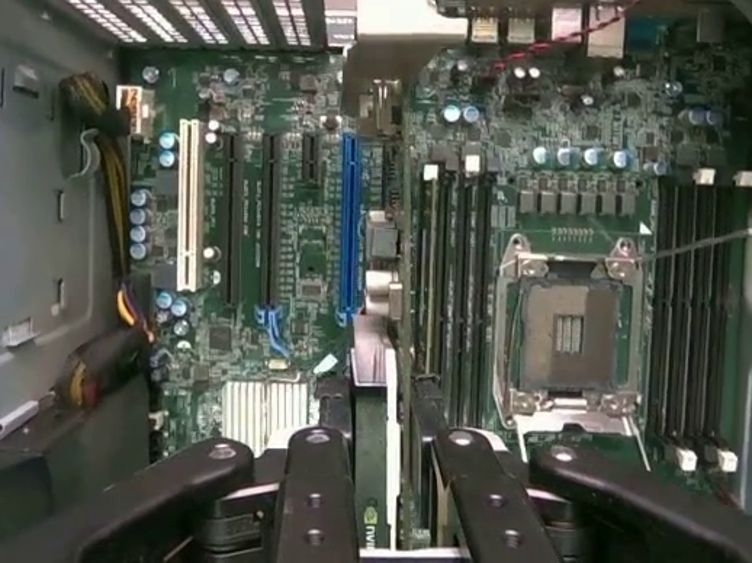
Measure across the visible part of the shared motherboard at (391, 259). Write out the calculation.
Actual size ≈ 31.6 cm
Opposite edges: (134, 268), (740, 248)
Apparent size = √((740 - 134)² + (268 - 248)²) = 606 px
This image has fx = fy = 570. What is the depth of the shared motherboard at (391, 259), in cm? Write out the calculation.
Distance = focal length · actual size / apparent size = 570 · 31.6 / 606 = 29.7 cm
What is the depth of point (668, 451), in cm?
28.8
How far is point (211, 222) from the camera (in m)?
0.296
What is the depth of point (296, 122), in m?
0.295
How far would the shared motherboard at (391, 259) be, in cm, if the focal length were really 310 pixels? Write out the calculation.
Distance = focal length · actual size / apparent size = 310 · 31.6 / 606 = 16.2 cm
